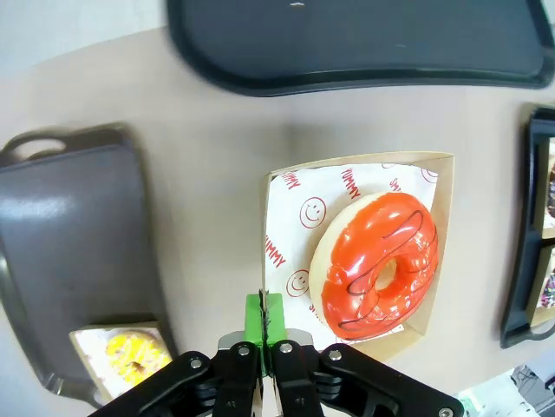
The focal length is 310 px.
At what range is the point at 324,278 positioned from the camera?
15.5cm

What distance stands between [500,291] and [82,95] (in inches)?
25.17

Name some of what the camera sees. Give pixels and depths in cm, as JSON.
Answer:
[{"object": "red donut", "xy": [377, 265], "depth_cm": 15.2}]

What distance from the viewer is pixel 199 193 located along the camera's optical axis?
330mm

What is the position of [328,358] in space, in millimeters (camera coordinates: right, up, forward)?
(18, -46, 93)

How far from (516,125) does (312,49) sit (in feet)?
1.003

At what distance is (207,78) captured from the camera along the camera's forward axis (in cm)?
30.2

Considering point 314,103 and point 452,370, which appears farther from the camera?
point 452,370

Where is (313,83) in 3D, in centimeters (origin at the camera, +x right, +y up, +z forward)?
(4.4, 13.7, 30.8)

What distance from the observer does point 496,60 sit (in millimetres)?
304

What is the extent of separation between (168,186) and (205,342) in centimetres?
20.3

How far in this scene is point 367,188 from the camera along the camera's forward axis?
0.160m

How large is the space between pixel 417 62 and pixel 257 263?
29.8 cm

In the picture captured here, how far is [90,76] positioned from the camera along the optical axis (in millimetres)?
289

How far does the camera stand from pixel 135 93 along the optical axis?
0.299 metres

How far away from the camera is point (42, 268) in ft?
1.099

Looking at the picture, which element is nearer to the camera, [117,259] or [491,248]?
[117,259]

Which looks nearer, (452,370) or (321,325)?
(321,325)
